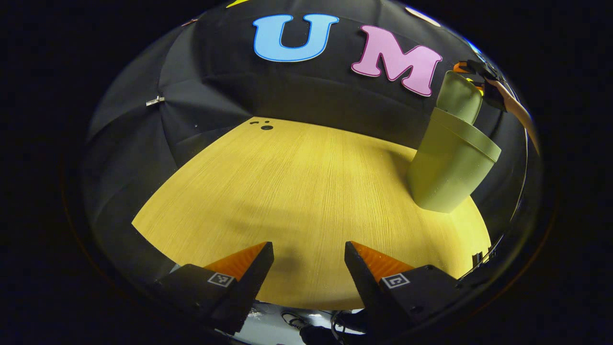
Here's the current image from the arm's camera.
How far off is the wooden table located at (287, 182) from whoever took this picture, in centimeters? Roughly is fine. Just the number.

37

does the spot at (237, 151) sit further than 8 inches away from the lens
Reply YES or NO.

YES

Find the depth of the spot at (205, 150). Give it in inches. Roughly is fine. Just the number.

17

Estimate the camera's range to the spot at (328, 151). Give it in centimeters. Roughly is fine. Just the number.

52

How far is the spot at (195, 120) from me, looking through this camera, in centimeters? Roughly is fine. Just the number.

56

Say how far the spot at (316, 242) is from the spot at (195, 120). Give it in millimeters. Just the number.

779

